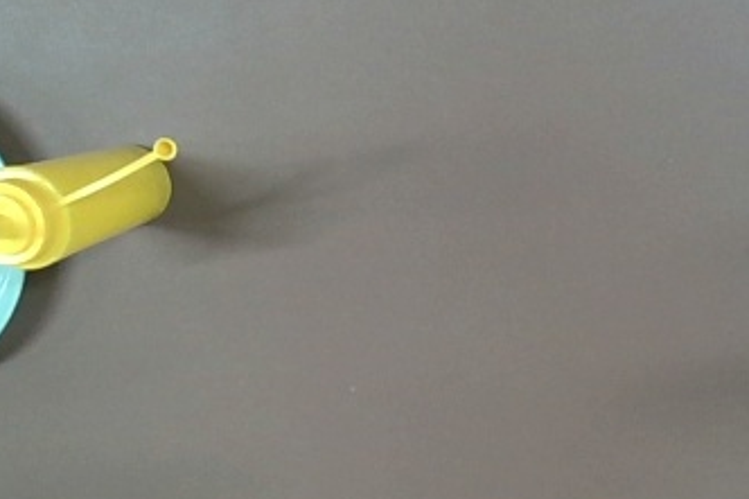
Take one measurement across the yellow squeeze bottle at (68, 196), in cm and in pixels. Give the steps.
Physical span: about 4.4 cm
Opposite edges: (62, 159), (79, 250)
Apparent span = sqrt((79 - 62)^2 + (250 - 159)^2) = 93 px
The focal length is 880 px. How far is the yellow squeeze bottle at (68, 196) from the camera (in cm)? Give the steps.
Distance = focal length * physical span / apparent span = 880 * 4.4 / 93 = 41.6 cm
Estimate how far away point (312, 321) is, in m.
0.553
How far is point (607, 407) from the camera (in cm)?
56.6
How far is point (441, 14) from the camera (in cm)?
50.2
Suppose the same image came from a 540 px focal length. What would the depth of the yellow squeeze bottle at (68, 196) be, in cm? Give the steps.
Distance = focal length * physical span / apparent span = 540 * 4.4 / 93 = 25.5 cm
